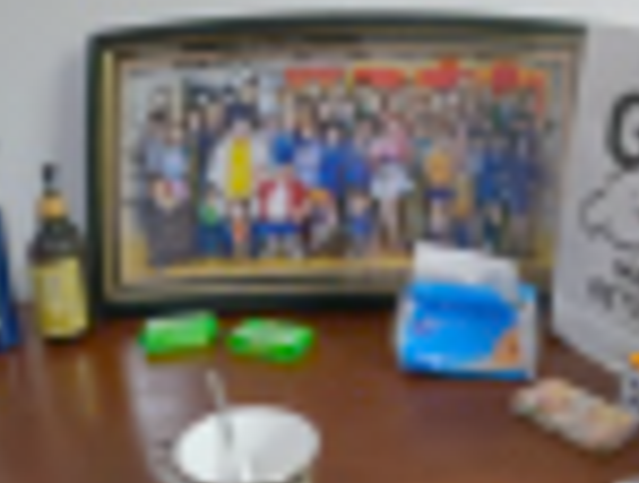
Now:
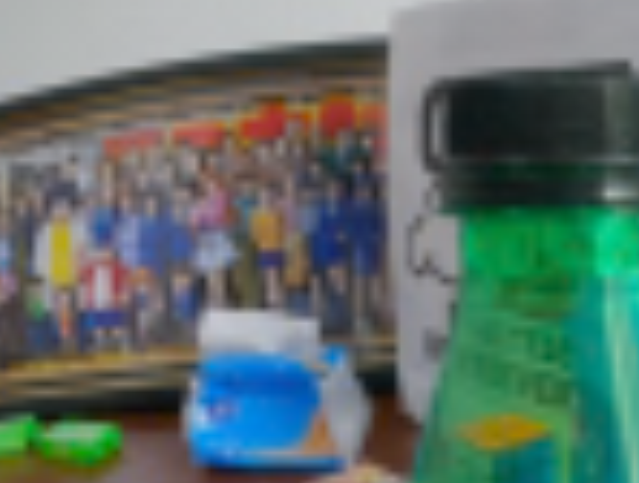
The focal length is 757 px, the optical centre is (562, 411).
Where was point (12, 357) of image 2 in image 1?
[177, 257]
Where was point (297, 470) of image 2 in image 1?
[493, 379]
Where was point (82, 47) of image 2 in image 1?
out of view
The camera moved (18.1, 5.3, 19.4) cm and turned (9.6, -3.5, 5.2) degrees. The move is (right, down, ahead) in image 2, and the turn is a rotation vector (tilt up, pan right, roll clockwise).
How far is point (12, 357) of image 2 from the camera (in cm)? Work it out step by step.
Match in image 1: (177, 257)
Lens distortion: too large to triangulate
Depth by eye ~ 65.8 cm
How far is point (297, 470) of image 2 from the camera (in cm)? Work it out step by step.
Match in image 1: (493, 379)
Lens distortion: too large to triangulate
Depth by eye ~ 56.9 cm
